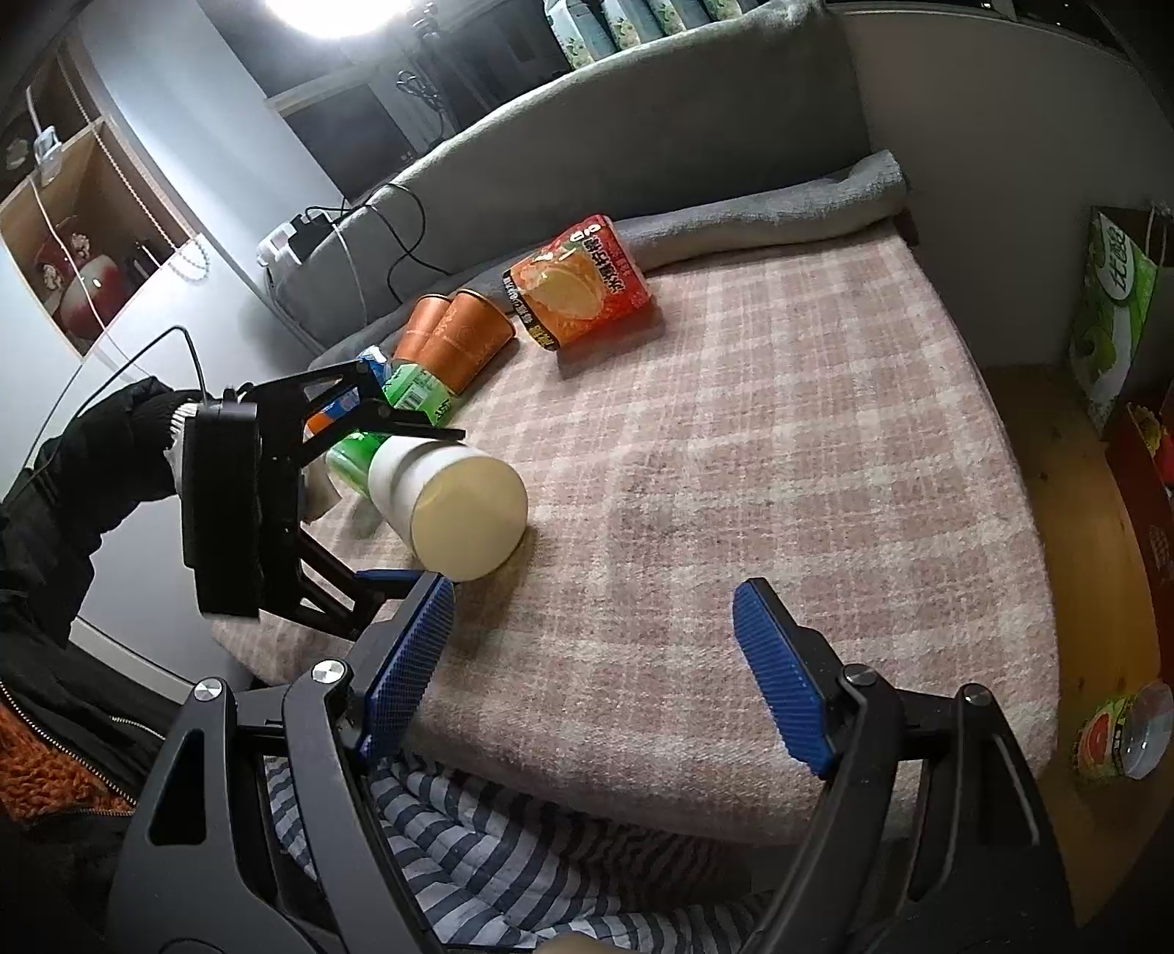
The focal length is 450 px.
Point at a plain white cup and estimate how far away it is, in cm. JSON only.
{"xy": [458, 505], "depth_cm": 22.8}
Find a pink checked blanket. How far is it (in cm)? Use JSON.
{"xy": [797, 425], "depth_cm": 22.3}
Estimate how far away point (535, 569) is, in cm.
24.8
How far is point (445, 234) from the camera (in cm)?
46.3
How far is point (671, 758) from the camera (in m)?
0.155
